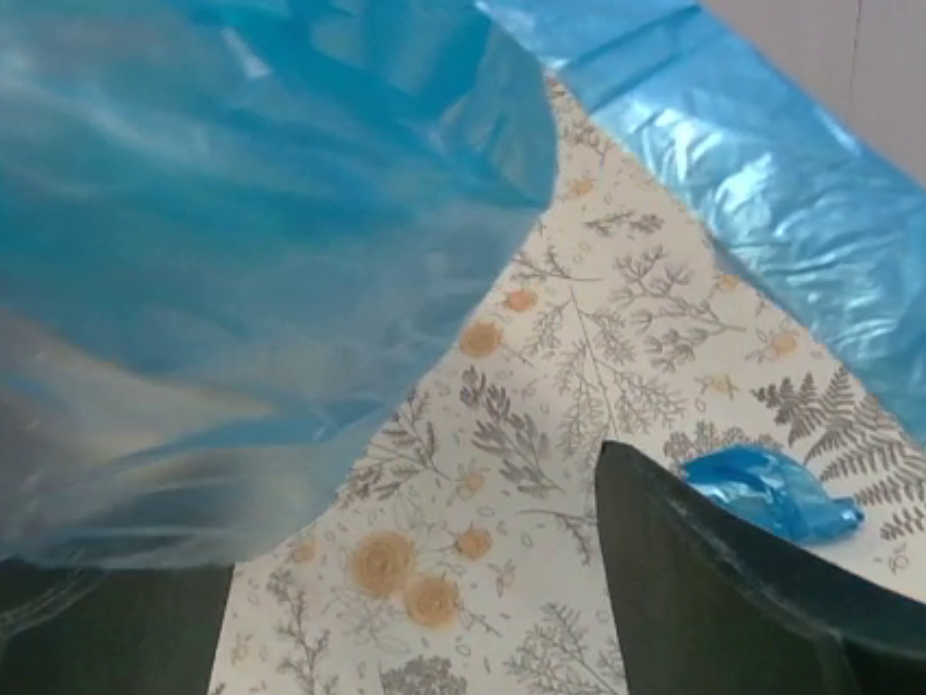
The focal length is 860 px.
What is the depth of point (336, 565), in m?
0.50
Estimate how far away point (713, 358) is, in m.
0.50
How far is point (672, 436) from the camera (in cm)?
47.8
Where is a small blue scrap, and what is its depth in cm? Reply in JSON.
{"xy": [757, 484], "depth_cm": 41.1}
